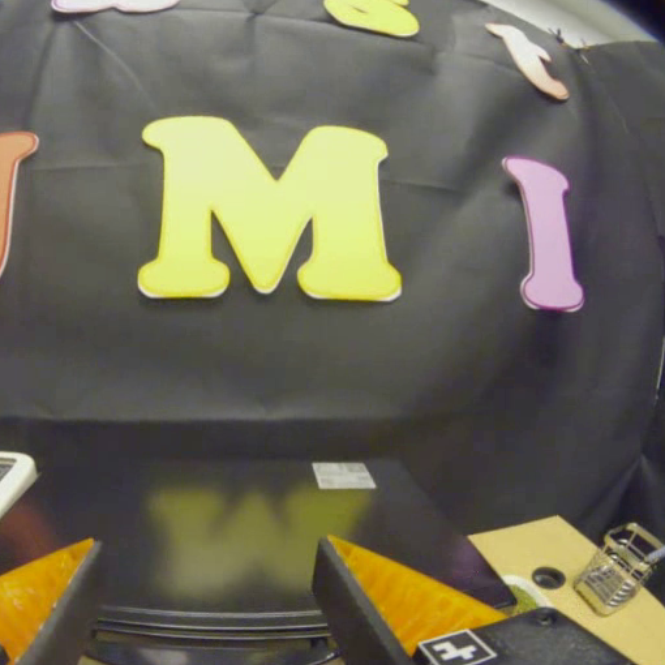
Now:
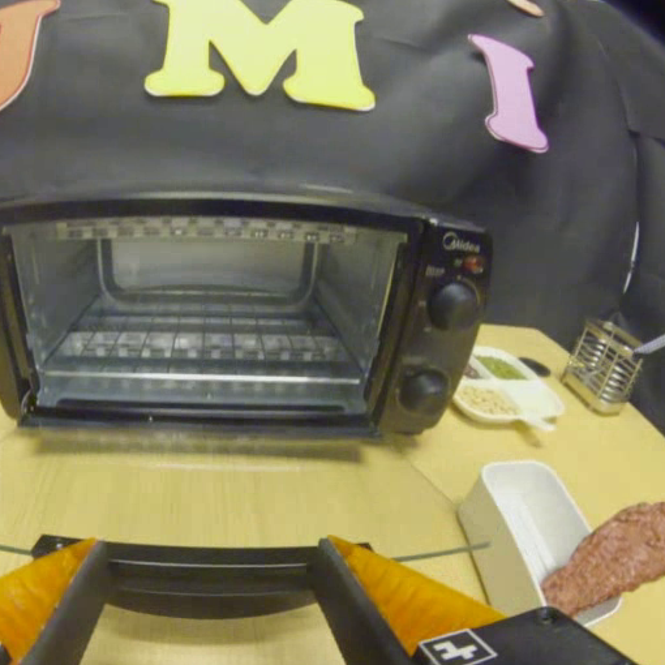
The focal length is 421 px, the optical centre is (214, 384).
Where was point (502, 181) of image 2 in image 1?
[531, 355]
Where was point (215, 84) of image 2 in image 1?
[219, 279]
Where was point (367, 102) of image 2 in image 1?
[392, 288]
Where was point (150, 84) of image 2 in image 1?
[144, 281]
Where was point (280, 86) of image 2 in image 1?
[294, 277]
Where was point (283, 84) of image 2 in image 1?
[297, 273]
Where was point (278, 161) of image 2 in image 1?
[291, 380]
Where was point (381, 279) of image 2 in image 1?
hidden
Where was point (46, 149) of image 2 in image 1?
[31, 360]
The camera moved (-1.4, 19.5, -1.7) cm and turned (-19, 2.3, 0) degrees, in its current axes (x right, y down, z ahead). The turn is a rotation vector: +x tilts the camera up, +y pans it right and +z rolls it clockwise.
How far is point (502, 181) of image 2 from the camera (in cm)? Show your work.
Same point in image 1: (531, 355)
Lens distortion: too large to triangulate
Estimated depth ≈ 52.8 cm
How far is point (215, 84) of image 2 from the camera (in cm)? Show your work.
Same point in image 1: (219, 279)
Lens distortion: too large to triangulate
Estimated depth ≈ 46.1 cm
